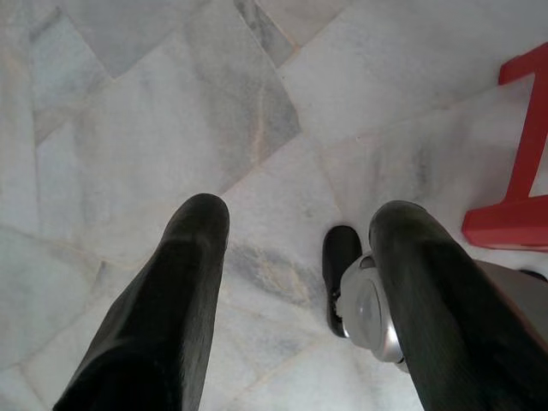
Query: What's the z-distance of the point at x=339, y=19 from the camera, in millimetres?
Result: 668 mm
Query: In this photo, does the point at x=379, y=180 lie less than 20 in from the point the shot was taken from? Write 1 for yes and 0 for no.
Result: 0
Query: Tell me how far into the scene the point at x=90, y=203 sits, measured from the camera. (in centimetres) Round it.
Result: 72 cm
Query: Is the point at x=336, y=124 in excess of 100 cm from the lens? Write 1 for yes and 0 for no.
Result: 0
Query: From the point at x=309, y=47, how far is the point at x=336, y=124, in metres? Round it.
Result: 0.16 m
